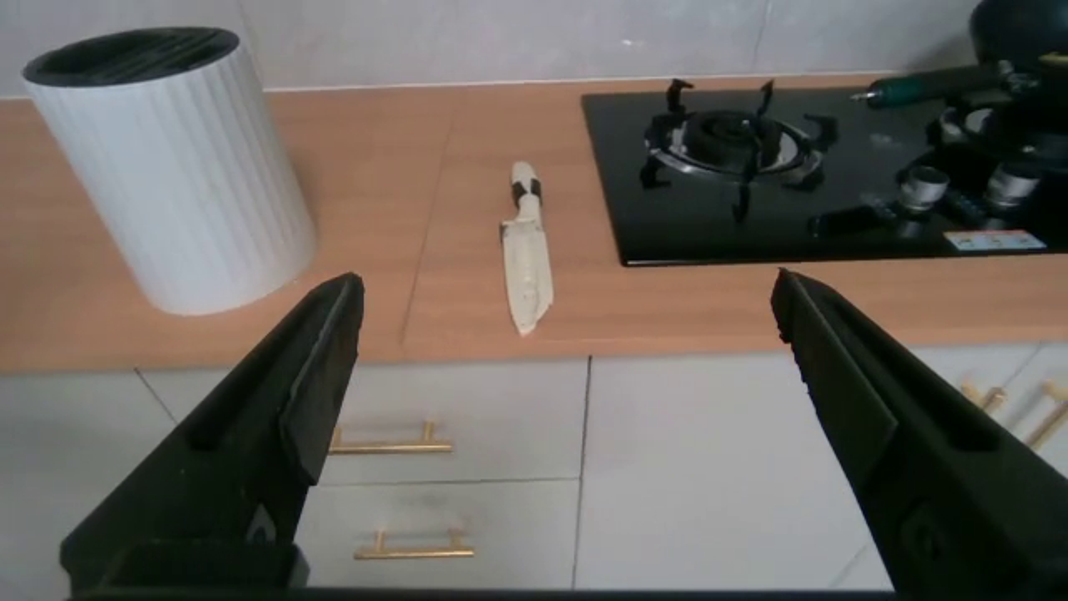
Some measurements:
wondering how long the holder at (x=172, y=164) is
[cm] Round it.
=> 23 centimetres
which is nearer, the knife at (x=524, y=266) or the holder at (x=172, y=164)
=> The holder
